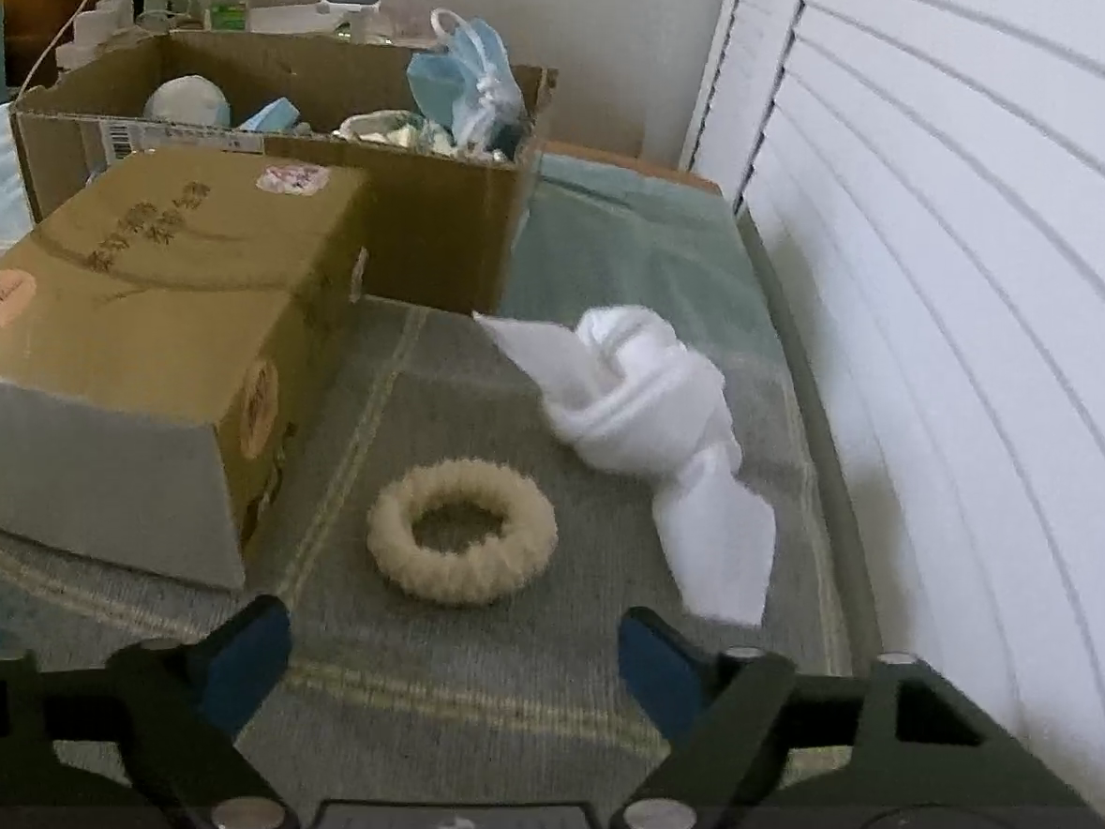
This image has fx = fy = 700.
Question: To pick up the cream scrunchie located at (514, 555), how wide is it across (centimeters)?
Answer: 4.7 cm

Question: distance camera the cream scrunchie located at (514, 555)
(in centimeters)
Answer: 16.3 cm

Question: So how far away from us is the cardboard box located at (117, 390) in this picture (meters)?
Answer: 0.130 m

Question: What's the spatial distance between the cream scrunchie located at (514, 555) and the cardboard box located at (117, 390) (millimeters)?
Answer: 96 mm

